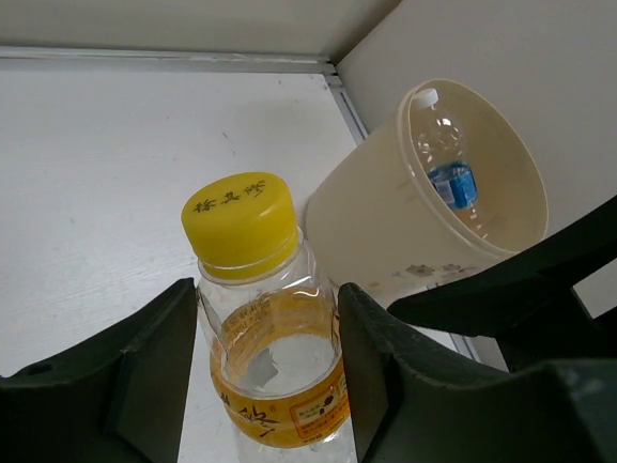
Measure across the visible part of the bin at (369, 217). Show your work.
True size ≈ 31.4 cm
Opposite edges: (313, 249), (522, 141)
Size in pixels = √((522 − 313)² + (249 − 141)²) = 235 px
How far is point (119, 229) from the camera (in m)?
0.498
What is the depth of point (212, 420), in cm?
46.8
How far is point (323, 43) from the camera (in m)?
0.811
